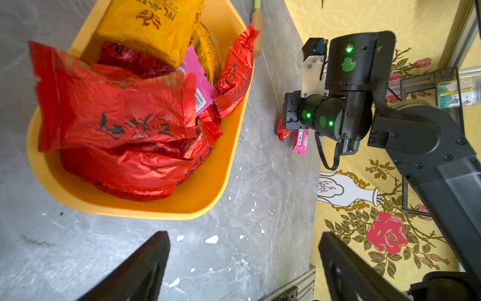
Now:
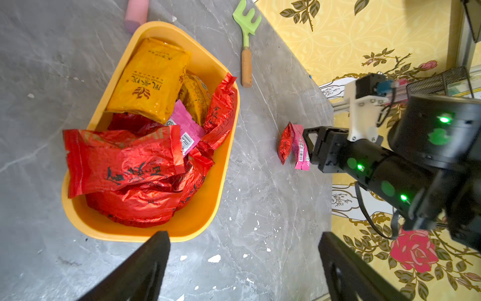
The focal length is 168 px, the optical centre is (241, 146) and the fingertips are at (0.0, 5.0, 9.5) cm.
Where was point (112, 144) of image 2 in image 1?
[109, 79]
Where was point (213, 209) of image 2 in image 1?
[221, 187]
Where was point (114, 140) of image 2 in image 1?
[109, 77]
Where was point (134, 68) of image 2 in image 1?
out of view
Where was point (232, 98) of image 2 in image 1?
[252, 57]
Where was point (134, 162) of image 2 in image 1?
[139, 112]
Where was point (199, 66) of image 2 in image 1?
[211, 14]
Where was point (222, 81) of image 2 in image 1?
[242, 34]
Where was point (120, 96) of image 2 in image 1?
[117, 18]
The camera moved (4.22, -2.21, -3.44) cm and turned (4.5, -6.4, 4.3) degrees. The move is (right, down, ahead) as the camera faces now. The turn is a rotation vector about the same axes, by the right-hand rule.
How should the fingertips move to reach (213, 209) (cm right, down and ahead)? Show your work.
In image 1: (221, 187)
Lens distortion: small
With the camera's turn undone = (221, 187) rotated by (-4.5, 6.4, -4.3) degrees = (243, 202)
Shift in x = 243 - 213 = 30 px
Pixels from centre = 243 - 241 = 2 px
Depth = (focal length * move right - pixels from centre * move ahead) / shift = (168 * 4.22 - 2 * (-3.44)) / 30 = (708.96 - (-6.88)) / 30 = 715.84 / 30 = 23.9 cm
Right of the camera: about -3.9 cm
Down from the camera: about 8.4 cm
From the fingertips = (right, down, depth) - fingertips = (-3.9, 8.4, 23.9) - (0.0, 5.0, 9.5) = (-3.9, 3.4, 14.4) cm
Between the fingers? no
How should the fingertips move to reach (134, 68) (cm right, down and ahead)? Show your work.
In image 1: out of view, so can't triangulate
Depth: about 17.9 cm
Right of the camera: about -11.4 cm
Down from the camera: about -7.8 cm
From the fingertips = (right, down, depth) - fingertips = (-11.4, -7.8, 17.9) - (0.0, 5.0, 9.5) = (-11.4, -12.8, 8.4) cm
Between the fingers? no
